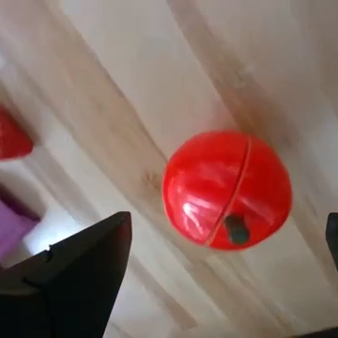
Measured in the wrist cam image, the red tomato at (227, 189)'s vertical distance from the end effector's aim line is 0.3 cm up.
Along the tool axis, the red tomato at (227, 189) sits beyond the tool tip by 2.6 cm.
